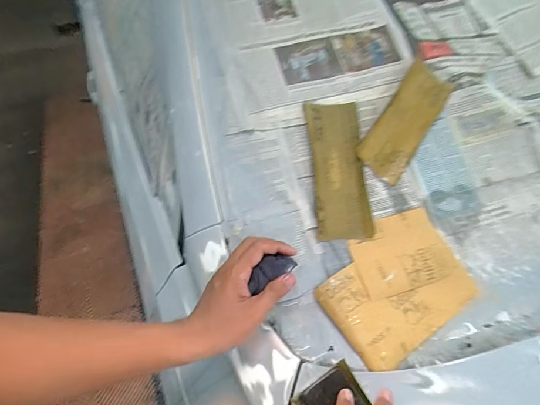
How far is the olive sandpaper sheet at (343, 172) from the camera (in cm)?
56.1
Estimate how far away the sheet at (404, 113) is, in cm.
58.5
